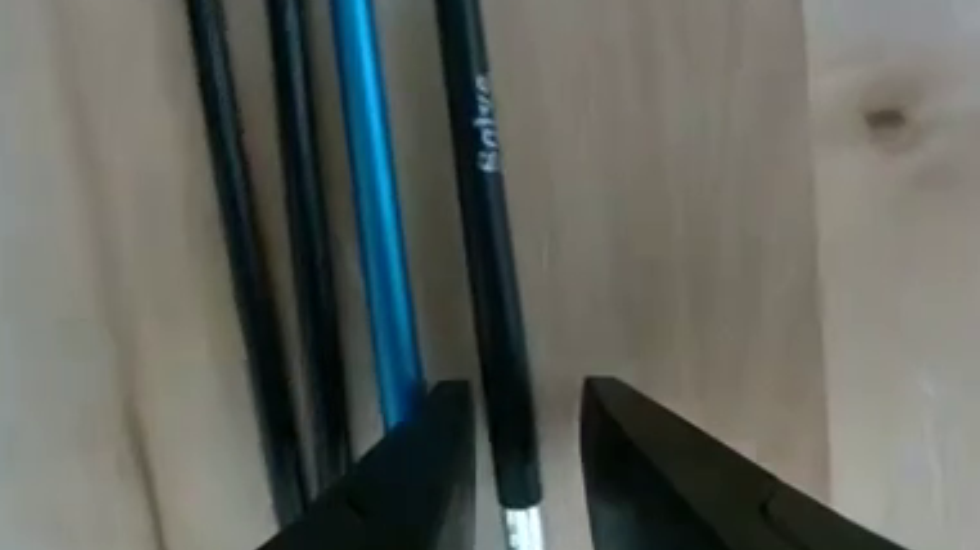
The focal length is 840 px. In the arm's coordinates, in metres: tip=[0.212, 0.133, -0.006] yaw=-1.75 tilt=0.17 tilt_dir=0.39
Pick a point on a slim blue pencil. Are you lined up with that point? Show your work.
Slim blue pencil: at (358, 109)
Where the gripper would land: (545, 427)
Gap right in the picture ≈ -0.024 m
Gap up in the picture ≈ 0.040 m
Picture right, in the arm's axes = (cos(yaw), sin(yaw)) = (cos(-1.75), sin(-1.75)) = (-0.178, -0.984)
Picture up, in the arm's axes = (-sin(yaw), cos(yaw)) = (0.984, -0.178)
Move = gap right × picture right + gap up × picture up = -0.024 × (-0.178, -0.984) + 0.040 × (0.984, -0.178) = (0.044, 0.016) m
New position = tip + move = (0.212, 0.133) + (0.044, 0.016) = (0.256, 0.149) m
Length of the move = √(0.044² + 0.016²) = 0.047 m
Lined up (within 0.02 m)? 0.047 ≥ 0.02, so no
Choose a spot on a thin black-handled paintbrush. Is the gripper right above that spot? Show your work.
Thin black-handled paintbrush: at (474, 186)
Where the gripper would land: (545, 427)
Gap right in the picture ≈ -0.010 m
Gap up in the picture ≈ 0.031 m
Picture right, in the arm's axes = (cos(yaw), sin(yaw)) = (cos(-1.75), sin(-1.75)) = (-0.178, -0.984)
Picture up, in the arm's axes = (-sin(yaw), cos(yaw)) = (0.984, -0.178)
Move = gap right × picture right + gap up × picture up = -0.010 × (-0.178, -0.984) + 0.031 × (0.984, -0.178) = (0.032, 0.004) m
New position = tip + move = (0.212, 0.133) + (0.032, 0.004) = (0.244, 0.137) m
Length of the move = √(0.032² + 0.004²) = 0.032 m
Lined up (within 0.02 m)? 0.032 ≥ 0.02, so no
